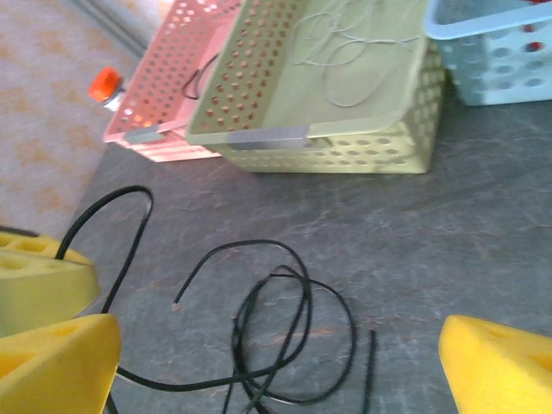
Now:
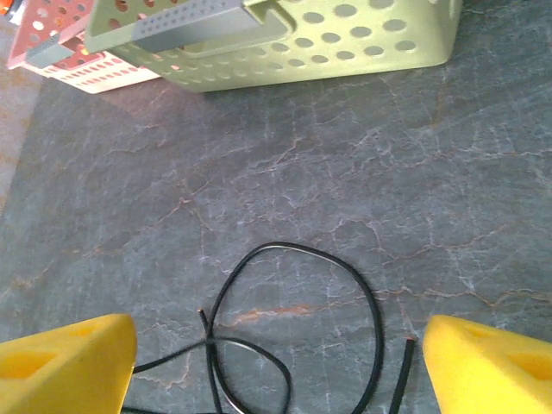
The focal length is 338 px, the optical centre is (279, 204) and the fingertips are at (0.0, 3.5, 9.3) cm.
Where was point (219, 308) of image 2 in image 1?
[259, 331]
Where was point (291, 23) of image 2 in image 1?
[329, 144]
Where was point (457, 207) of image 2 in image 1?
[430, 263]
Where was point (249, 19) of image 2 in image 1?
[308, 143]
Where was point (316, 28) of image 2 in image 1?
[345, 147]
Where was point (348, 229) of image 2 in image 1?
[359, 276]
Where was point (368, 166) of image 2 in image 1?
[374, 234]
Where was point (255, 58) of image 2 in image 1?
[301, 157]
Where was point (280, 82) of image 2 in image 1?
[314, 172]
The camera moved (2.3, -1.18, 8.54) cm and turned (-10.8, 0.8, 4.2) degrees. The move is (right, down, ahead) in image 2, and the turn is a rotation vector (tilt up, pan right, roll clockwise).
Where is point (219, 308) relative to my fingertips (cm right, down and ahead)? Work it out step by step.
In image 1: (259, 331)
Lens distortion: small
With the camera's turn undone = (259, 331) rotated by (10.8, -0.8, -4.2) degrees = (262, 264)
Disparity in y = 264 - 308 = -44 px
Pixels from centre = 264 - 204 = 60 px
Depth = (focal length × move down - pixels from centre × move ahead) / disparity = (338 × (-1.18) - 60 × 8.54) / (-44) = (-398.84 - 512.4) / (-44) = -911.24 / (-44) = 20.7 cm
Right of the camera = (x - centre x) × depth / focal length = (219 - 279) × 20.7 / 338 = -3.7 cm
Down from the camera = (y - centre y) × depth / focal length = (308 - 204) × 20.7 / 338 = 6.4 cm
From the fingertips = (right, down, depth) - fingertips = (-3.7, 6.4, 20.7) - (0.0, 3.5, 9.3) = (-3.7, 2.9, 11.4) cm
Would closing now pinch that exact spot? no
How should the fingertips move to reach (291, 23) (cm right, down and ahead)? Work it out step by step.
In image 1: (329, 144)
Lens distortion: small
With the camera's turn undone = (329, 144) rotated by (10.8, -0.8, -4.2) degrees = (320, 72)
Disparity in y = 72 - 23 = 49 px
Pixels from centre = 72 - 204 = -132 px
Depth = (focal length × move down - pixels from centre × move ahead) / disparity = (338 × (-1.18) - (-132) × 8.54) / 49 = (-398.84 - (-1127.28)) / 49 = 728.44 / 49 = 14.9 cm
Right of the camera = (x - centre x) × depth / focal length = (291 - 279) × 14.9 / 338 = 0.5 cm
Down from the camera = (y - centre y) × depth / focal length = (23 - 204) × 14.9 / 338 = -8.0 cm
From the fingertips = (right, down, depth) - fingertips = (0.5, -8.0, 14.9) - (0.0, 3.5, 9.3) = (0.5, -11.5, 5.6) cm
Would closing now pinch that exact spot? no
